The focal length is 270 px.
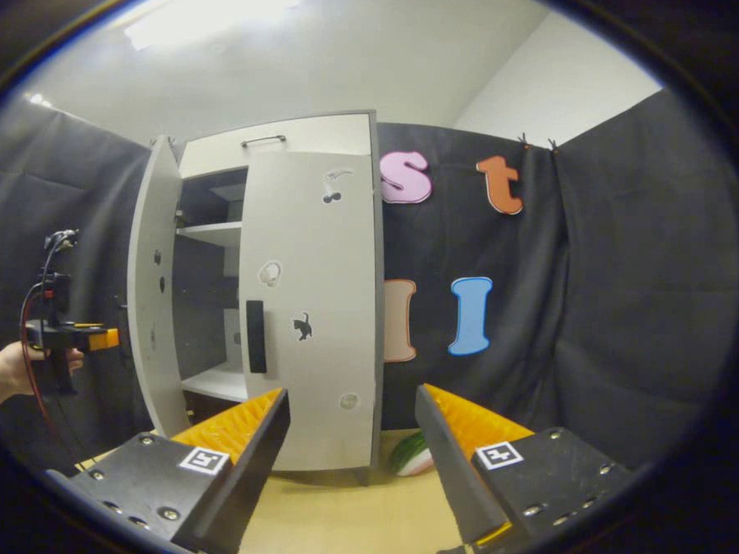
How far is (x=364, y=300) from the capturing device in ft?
1.66

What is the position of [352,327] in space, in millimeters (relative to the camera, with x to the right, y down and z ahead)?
(-31, 110, 499)

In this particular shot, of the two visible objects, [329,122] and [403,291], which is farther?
[403,291]

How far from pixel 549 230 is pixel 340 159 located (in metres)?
0.91

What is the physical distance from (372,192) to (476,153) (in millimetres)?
737

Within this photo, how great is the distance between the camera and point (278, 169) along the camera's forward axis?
0.49 m

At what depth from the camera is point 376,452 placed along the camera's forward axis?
19.44 inches

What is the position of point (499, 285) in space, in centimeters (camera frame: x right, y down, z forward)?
(50.0, 3.4, 92.8)

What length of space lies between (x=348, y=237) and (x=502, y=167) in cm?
87.9

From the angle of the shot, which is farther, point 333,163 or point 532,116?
point 532,116

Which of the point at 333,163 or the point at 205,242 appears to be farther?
the point at 205,242

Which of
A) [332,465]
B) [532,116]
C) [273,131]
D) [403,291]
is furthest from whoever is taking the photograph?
[532,116]

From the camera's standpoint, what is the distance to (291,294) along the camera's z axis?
1.606ft

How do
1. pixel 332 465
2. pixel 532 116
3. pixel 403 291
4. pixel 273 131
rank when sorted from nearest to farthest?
pixel 332 465, pixel 273 131, pixel 403 291, pixel 532 116

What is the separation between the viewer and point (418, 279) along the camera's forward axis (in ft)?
3.00

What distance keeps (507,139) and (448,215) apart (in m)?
0.60

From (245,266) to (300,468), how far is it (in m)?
0.56

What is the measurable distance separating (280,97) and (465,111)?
1770mm

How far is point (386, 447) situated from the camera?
0.77 m

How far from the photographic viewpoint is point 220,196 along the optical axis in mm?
748

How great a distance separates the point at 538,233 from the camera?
933mm

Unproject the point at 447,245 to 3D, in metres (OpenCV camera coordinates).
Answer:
(0.281, -0.128, 0.922)

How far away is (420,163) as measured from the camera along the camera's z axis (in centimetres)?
94.1
